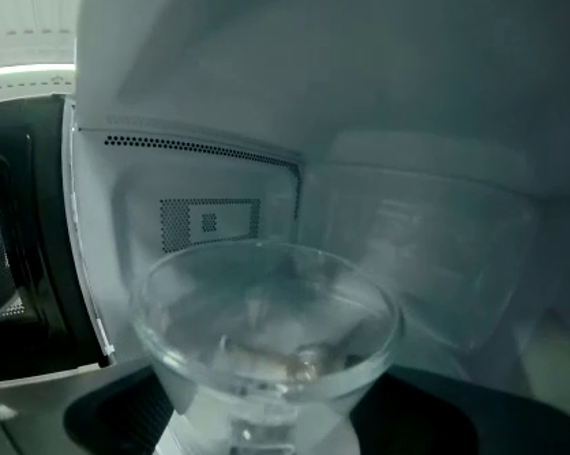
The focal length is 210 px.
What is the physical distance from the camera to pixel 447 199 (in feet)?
0.602

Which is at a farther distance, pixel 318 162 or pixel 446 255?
pixel 318 162

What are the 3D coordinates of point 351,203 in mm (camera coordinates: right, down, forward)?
(82, -31, 256)

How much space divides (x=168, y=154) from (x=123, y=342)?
0.167 m

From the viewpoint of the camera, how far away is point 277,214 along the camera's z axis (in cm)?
28.5

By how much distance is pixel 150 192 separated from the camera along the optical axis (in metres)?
0.155

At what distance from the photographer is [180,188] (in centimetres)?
18.2

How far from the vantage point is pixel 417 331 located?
0.648ft

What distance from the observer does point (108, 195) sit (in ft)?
0.383

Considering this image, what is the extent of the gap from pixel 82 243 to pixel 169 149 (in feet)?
0.322

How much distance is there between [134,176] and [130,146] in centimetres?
2.3

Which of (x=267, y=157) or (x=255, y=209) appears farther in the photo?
(x=255, y=209)

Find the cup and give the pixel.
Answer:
(261, 318)

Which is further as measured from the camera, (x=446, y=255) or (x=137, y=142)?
(x=446, y=255)

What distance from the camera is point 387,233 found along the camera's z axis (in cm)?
23.1

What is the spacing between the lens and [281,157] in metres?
0.240

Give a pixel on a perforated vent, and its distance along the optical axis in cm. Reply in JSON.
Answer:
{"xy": [201, 218], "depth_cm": 21.3}

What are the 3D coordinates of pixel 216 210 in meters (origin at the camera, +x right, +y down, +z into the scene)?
(-0.077, -0.021, 0.226)

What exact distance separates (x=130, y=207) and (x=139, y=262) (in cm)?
4.8
